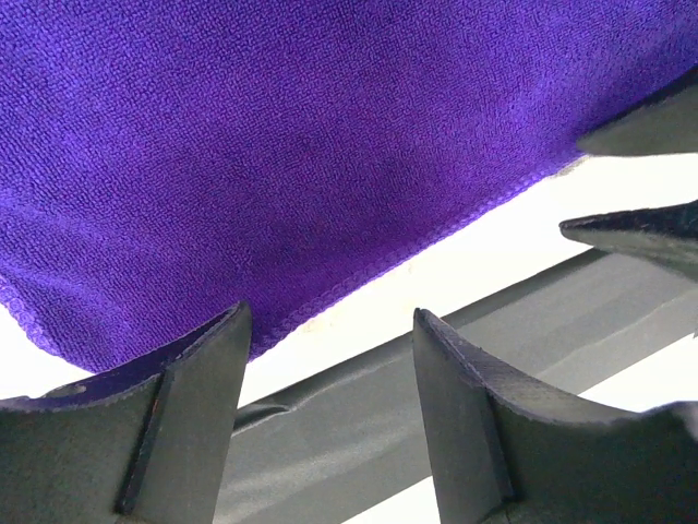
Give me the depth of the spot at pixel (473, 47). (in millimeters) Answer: I'd estimate 146 millimetres.
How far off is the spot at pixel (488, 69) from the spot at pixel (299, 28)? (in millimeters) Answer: Approximately 70 millimetres.
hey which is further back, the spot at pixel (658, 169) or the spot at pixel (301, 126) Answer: The spot at pixel (658, 169) is more distant.
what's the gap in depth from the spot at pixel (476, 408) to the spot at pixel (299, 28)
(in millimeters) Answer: I'd say 49 millimetres.
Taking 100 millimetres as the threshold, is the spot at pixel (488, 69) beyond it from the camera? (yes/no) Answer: yes
